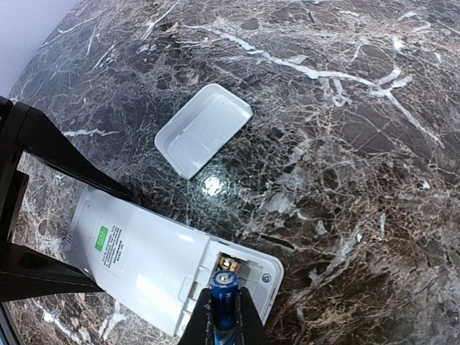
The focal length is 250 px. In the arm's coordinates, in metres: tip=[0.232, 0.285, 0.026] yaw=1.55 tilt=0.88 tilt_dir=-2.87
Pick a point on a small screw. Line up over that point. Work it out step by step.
Small screw: at (266, 278)
Spot straight below the gripper: (224, 298)
Gap right in the picture ≈ 0.015 m
Gap up in the picture ≈ 0.007 m
Picture right, in the arm's axes = (cos(yaw), sin(yaw)) = (cos(1.55), sin(1.55)) = (0.021, 1.000)
Picture up, in the arm's axes = (-sin(yaw), cos(yaw)) = (-1.000, 0.021)
Move = gap right × picture right + gap up × picture up = 0.015 × (0.021, 1.000) + 0.007 × (-1.000, 0.021) = (-0.007, 0.015) m
Goal = tip + move = (0.232, 0.285) + (-0.007, 0.015) = (0.225, 0.300) m
Length of the move = √((-0.007)² + 0.015²) = 0.017 m
Lined up before moving (within 0.02 m)? 0.017 < 0.02, so yes
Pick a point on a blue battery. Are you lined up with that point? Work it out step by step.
Blue battery: at (224, 280)
Spot straight below the gripper: (224, 298)
Gap right in the picture ≈ 0.005 m
Gap up in the picture ≈ 0.008 m
Picture right, in the arm's axes = (cos(yaw), sin(yaw)) = (cos(1.55), sin(1.55)) = (0.021, 1.000)
Picture up, in the arm's axes = (-sin(yaw), cos(yaw)) = (-1.000, 0.021)
Move = gap right × picture right + gap up × picture up = 0.005 × (0.021, 1.000) + 0.008 × (-1.000, 0.021) = (-0.008, 0.005) m
Goal = tip + move = (0.232, 0.285) + (-0.008, 0.005) = (0.224, 0.290) m
Length of the move = √((-0.008)² + 0.005²) = 0.009 m
Lined up (within 0.02 m)? 0.009 < 0.02, so yes
